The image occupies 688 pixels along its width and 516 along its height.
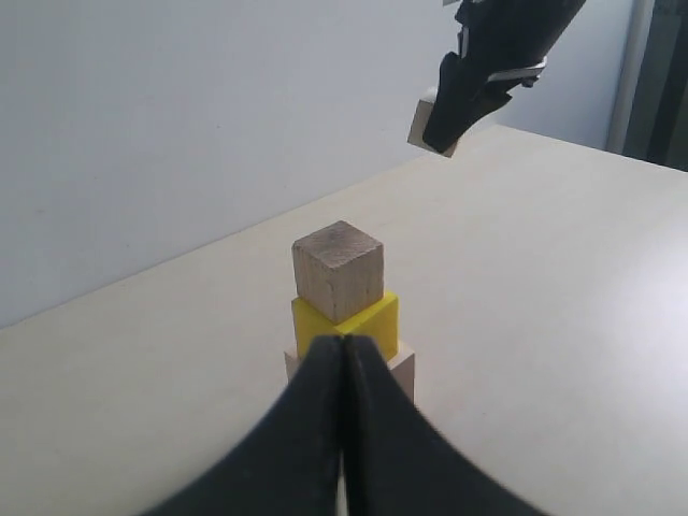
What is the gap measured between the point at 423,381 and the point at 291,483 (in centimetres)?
47.8

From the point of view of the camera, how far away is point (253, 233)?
79.4 centimetres

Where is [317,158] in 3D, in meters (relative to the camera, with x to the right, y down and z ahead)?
(-0.038, -0.121, 0.847)

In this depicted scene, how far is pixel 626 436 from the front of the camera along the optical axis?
453mm

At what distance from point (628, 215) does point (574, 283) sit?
207mm

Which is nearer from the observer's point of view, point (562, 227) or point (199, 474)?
point (199, 474)

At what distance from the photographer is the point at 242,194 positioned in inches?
30.69

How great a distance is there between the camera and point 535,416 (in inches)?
18.76

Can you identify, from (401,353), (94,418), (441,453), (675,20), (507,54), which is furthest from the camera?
(675,20)

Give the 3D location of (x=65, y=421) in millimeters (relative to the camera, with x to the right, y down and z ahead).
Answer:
(-261, 177, 504)

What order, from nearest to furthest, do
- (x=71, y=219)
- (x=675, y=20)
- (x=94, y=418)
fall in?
(x=94, y=418) → (x=71, y=219) → (x=675, y=20)

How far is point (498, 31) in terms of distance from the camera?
32.2 centimetres

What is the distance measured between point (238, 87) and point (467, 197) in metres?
0.395

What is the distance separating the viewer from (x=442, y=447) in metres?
0.075

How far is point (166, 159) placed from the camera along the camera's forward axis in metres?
0.684

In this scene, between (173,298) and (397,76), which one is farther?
(397,76)

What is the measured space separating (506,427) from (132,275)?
504 mm

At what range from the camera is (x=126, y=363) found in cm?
56.7

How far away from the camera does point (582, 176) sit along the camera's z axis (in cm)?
89.3

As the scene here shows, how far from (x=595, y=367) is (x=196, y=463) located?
38.5cm

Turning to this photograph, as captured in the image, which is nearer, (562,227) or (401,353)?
(401,353)

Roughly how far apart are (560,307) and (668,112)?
4.241 feet

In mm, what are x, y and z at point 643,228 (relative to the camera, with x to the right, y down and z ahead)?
(418, -8, 740)
